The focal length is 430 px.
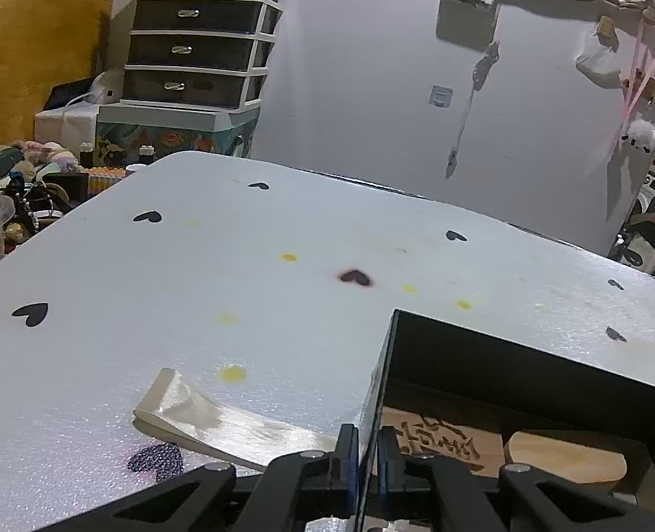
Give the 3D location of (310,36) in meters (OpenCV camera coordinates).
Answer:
(-0.057, -0.619, 1.051)

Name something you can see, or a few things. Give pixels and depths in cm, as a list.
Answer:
- black open box (544, 369): 20.9 cm
- engraved wooden block (441, 442): 19.9 cm
- cream curved strip (195, 413): 20.9 cm
- white table (254, 271): 35.4 cm

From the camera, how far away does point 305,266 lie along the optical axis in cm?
37.7

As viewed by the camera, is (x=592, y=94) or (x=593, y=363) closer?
(x=593, y=363)

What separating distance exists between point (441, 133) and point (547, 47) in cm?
39.4

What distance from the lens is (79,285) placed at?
29.3 centimetres

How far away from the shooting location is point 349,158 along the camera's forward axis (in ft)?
3.874

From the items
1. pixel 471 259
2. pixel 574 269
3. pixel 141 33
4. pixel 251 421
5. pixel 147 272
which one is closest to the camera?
pixel 251 421

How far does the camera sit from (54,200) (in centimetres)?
73.4

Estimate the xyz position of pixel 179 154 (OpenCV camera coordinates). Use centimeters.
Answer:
(-22.0, -16.9, 60.3)

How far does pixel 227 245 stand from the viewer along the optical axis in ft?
1.270

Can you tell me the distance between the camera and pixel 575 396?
0.212 metres

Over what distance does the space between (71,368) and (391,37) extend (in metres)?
1.082

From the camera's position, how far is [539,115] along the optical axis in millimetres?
1033

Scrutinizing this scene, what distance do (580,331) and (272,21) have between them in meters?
0.992

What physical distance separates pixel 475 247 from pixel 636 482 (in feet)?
1.123

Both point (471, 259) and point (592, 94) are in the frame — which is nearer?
point (471, 259)

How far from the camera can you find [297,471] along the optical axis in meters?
0.091
